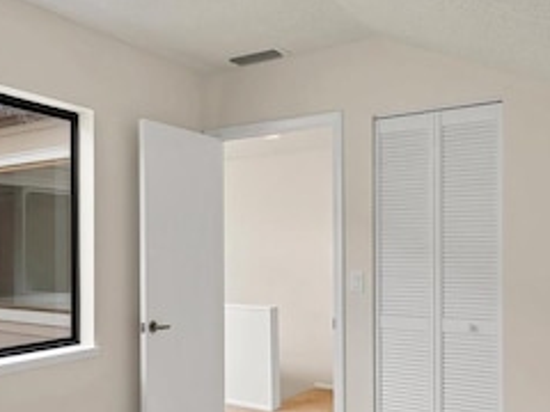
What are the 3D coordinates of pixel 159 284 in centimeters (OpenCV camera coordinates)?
(-67, 45, 355)

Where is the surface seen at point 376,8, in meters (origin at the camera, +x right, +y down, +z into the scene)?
(0.40, -0.83, 2.91)

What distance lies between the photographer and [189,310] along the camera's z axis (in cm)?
381

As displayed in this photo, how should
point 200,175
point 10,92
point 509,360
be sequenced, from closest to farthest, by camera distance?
point 10,92 → point 509,360 → point 200,175

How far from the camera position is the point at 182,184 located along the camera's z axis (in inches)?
148

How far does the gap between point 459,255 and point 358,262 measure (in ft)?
1.67

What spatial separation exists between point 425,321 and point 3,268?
7.39ft

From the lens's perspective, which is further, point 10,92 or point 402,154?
point 402,154

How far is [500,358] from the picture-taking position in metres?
3.37

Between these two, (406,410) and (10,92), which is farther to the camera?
(406,410)

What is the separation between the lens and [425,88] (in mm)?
3603

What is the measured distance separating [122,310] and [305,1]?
1827mm

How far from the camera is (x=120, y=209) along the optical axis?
3441 millimetres

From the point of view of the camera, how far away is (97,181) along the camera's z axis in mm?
3273

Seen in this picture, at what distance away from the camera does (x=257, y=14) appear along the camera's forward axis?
10.6 feet

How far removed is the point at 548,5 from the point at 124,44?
2151 millimetres

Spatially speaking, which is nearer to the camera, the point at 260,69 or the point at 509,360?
the point at 509,360

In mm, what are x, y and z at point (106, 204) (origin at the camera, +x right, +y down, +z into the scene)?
(-912, -6, 3338)

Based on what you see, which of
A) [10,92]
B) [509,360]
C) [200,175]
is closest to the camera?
[10,92]

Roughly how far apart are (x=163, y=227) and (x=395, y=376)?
1502 millimetres

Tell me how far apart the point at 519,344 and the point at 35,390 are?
232cm

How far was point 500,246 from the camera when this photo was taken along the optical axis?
3415mm

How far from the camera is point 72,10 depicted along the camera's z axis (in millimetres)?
3008
